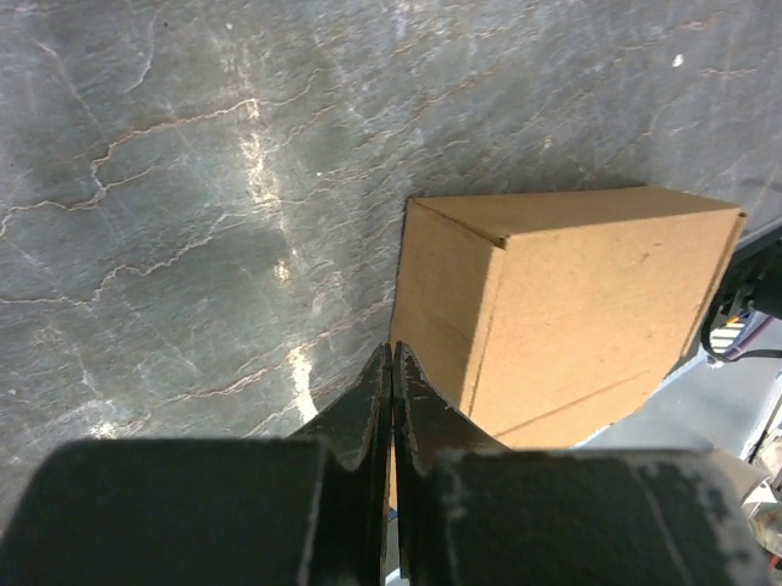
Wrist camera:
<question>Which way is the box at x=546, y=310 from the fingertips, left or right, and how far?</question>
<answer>6 centimetres right</answer>
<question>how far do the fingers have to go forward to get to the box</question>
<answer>About 3 centimetres</answer>
